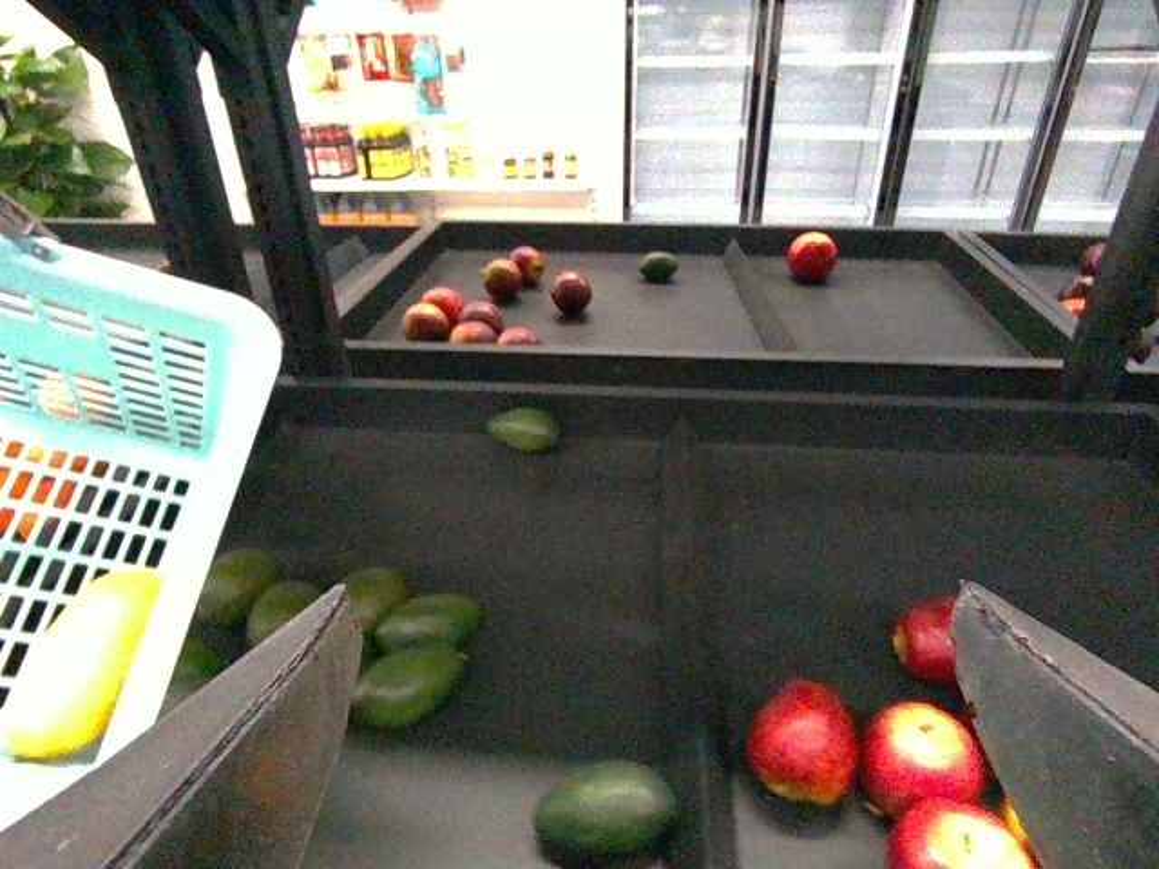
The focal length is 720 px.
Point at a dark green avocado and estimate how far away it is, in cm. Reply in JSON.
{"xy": [605, 808], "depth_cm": 47.7}
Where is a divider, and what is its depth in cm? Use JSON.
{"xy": [680, 600], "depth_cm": 68.5}
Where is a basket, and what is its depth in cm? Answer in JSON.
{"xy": [163, 417], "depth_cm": 48.6}
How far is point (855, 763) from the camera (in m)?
0.51
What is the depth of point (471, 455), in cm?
92.4
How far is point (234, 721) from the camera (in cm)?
7.2
